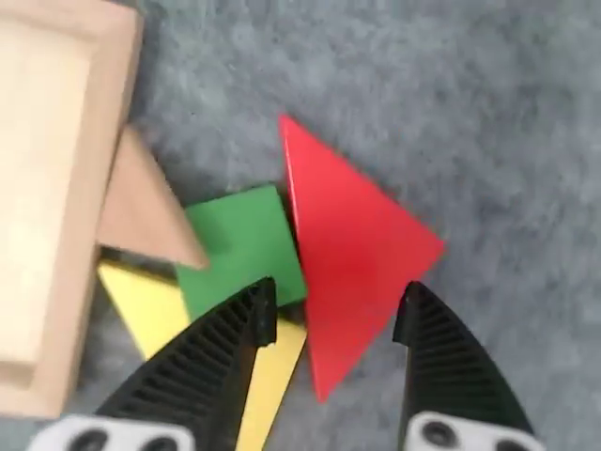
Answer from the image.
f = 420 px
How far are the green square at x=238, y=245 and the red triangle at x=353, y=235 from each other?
Around 3.6 centimetres
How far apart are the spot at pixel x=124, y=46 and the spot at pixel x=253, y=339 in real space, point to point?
Around 8.7 centimetres
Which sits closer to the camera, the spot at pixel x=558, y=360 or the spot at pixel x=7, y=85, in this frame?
The spot at pixel x=7, y=85
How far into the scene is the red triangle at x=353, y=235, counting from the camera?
Around 13.5 centimetres
